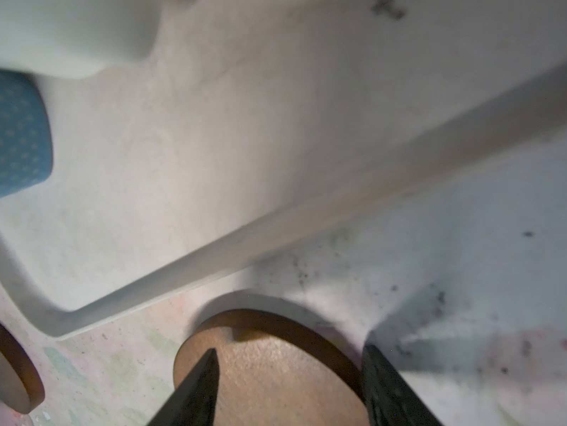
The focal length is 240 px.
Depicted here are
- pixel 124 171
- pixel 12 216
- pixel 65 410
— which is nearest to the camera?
pixel 124 171

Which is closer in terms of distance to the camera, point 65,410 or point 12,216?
point 12,216

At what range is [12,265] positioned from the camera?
6.64 inches

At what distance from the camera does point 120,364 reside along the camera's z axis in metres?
0.17

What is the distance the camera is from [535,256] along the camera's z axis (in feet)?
0.21

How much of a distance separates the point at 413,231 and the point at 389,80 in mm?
42

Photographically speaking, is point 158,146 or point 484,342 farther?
point 158,146

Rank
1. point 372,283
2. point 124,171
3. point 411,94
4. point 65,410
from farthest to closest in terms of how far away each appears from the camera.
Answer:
1. point 65,410
2. point 124,171
3. point 372,283
4. point 411,94

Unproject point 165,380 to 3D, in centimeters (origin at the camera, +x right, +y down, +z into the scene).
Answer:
(-7.6, 10.1, 15.1)

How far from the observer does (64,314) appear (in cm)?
16.4

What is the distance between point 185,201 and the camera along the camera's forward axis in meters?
0.10

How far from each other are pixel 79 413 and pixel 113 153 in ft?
0.87

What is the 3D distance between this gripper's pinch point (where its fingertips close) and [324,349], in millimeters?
16

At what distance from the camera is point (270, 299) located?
0.10 metres

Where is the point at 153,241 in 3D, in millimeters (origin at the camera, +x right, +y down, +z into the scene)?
(-61, 13, 112)

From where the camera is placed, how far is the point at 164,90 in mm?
88

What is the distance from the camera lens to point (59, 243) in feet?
0.46

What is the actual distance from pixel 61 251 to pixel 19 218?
36 mm

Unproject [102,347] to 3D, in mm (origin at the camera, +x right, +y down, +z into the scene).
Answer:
(-128, 89, 168)

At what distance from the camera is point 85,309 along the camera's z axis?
6.02 inches

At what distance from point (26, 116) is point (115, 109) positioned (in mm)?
42

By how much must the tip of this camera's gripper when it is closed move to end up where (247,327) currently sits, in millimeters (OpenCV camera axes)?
(-15, -9, 6)

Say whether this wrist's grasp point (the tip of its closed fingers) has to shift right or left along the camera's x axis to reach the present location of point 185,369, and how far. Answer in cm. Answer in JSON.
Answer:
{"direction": "left", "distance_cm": 5.2}

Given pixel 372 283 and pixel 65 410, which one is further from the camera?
pixel 65 410

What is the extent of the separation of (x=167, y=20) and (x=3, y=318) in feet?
0.99

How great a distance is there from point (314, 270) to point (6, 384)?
0.35m

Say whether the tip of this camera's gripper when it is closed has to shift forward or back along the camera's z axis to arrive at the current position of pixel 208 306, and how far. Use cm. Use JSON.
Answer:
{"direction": "forward", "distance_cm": 2.4}
